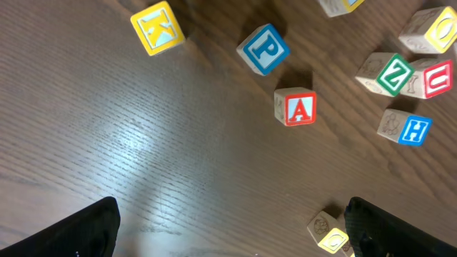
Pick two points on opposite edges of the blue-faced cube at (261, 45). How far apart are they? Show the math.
Physical size ≈ 3.2 cm
Opposite edges: (251, 35), (278, 64)
Size in the image = sqrt((278 - 251)^2 + (64 - 35)^2) = 40 px
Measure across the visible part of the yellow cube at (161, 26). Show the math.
Physical size ≈ 3.0 cm
Opposite edges: (139, 37), (176, 20)
Size in the image = sqrt((176 - 139)^2 + (37 - 20)^2) = 41 px
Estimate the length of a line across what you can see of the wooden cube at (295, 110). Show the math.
Physical size ≈ 3.4 cm
Opposite edges: (295, 88), (295, 125)
Size in the image = 125 - 88 = 37 px
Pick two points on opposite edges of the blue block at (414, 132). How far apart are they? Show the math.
Physical size ≈ 3.1 cm
Opposite edges: (409, 145), (421, 117)
Size in the image = sqrt((421 - 409)^2 + (145 - 117)^2) = 30 px
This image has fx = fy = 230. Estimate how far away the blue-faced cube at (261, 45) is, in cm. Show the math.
Depth = focal length * physical size / size in the image = 230 * 3.2 / 40 = 18.4 cm
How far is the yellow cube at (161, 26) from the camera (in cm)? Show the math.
Depth = focal length * physical size / size in the image = 230 * 3.0 / 41 = 16.8 cm
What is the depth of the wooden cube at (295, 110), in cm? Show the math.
Depth = focal length * physical size / size in the image = 230 * 3.4 / 37 = 21.1 cm
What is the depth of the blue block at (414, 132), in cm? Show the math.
Depth = focal length * physical size / size in the image = 230 * 3.1 / 30 = 23.8 cm
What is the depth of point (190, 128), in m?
0.230
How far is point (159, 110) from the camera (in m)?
0.220
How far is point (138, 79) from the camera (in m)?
0.208
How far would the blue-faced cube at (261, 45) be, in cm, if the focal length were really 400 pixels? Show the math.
Depth = focal length * physical size / size in the image = 400 * 3.2 / 40 = 32.0 cm
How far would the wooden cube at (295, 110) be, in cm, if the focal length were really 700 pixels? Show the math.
Depth = focal length * physical size / size in the image = 700 * 3.4 / 37 = 64.3 cm
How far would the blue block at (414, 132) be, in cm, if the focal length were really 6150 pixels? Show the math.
Depth = focal length * physical size / size in the image = 6150 * 3.1 / 30 = 635.5 cm
